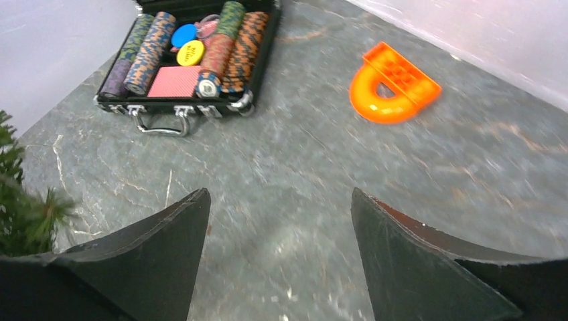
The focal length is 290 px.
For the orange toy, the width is 8.9 cm.
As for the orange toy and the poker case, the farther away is the poker case.
